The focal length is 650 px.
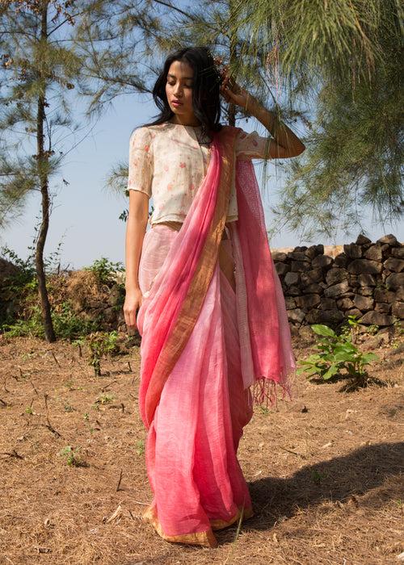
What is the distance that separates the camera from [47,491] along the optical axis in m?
2.81

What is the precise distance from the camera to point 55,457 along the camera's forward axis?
10.7 ft

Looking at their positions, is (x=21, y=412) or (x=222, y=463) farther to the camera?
(x=21, y=412)

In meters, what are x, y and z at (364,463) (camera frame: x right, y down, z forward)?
(0.76, 0.85, 3.05)

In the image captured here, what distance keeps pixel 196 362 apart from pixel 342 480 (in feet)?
3.55

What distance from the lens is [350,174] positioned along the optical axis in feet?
15.7

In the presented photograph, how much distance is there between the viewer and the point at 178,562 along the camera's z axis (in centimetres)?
211

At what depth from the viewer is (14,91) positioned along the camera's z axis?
6.95 metres

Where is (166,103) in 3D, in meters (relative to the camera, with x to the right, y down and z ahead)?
(-0.13, -0.66, 2.40)

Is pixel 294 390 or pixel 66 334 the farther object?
pixel 66 334

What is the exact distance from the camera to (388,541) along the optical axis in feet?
7.48

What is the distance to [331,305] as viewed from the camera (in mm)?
6602

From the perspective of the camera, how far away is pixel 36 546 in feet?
7.54

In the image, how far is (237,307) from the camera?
92.7 inches

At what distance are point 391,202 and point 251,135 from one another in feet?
8.48

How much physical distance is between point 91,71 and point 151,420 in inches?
193

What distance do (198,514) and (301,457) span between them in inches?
44.7

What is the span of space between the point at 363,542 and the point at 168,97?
67.2 inches

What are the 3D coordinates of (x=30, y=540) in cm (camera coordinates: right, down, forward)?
(-62, 93, 235)

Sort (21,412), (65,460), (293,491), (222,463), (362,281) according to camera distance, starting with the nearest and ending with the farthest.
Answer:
(222,463) < (293,491) < (65,460) < (21,412) < (362,281)

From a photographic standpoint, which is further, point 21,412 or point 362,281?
point 362,281

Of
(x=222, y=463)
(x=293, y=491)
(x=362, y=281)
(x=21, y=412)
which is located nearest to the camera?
(x=222, y=463)

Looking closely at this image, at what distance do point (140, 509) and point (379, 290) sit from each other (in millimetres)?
4415
